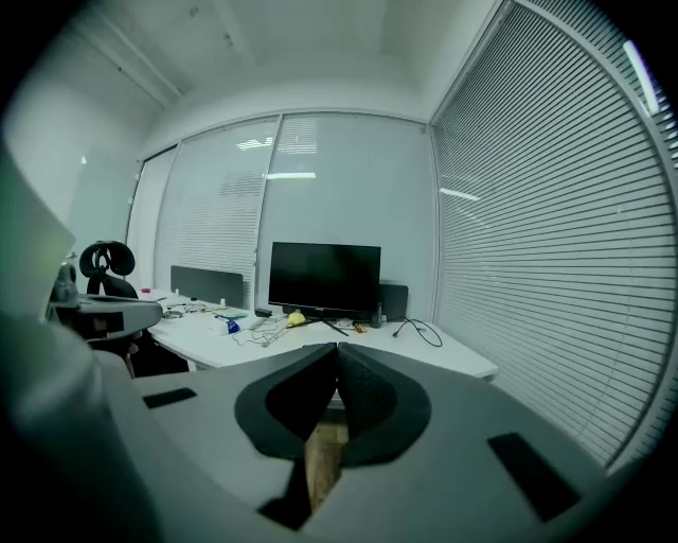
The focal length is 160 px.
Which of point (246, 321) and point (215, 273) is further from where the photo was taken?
point (215, 273)

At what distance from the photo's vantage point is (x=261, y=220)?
1020mm

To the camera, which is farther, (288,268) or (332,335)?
(288,268)

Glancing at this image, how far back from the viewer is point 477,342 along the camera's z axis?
0.588 m

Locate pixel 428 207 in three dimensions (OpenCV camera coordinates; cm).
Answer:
(63.6, -44.2, 101.3)

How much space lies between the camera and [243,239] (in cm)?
102.3

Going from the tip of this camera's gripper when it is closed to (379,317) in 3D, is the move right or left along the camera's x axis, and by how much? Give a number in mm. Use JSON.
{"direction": "right", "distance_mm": 238}

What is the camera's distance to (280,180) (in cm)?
102.5

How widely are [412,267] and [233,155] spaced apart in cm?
167.9

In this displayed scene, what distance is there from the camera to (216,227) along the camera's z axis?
1036 millimetres

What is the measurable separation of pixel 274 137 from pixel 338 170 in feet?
2.068

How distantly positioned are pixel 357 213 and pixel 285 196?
0.513 m

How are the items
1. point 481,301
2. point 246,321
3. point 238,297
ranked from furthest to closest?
1. point 238,297
2. point 246,321
3. point 481,301

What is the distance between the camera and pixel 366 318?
950 mm

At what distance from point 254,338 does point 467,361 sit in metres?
0.911

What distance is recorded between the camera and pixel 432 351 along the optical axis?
0.602m

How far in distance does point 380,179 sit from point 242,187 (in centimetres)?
103.2

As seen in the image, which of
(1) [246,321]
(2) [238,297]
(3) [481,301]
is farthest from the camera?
(2) [238,297]

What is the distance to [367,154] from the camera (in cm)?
101.6

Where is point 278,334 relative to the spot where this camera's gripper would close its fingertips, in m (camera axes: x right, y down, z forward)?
(-0.282, 0.255, 0.586)

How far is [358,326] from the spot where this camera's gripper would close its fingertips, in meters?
0.810

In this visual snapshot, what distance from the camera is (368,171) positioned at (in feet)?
3.333

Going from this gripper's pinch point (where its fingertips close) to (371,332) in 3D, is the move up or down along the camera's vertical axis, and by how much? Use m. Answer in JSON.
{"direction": "down", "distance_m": 0.284}

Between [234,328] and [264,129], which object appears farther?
[264,129]

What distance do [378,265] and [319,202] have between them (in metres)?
0.587

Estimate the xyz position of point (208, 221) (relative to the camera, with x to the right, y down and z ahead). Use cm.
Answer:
(-105.3, -38.5, 104.0)

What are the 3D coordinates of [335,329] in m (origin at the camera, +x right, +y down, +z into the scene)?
(-0.023, 0.321, 0.820)
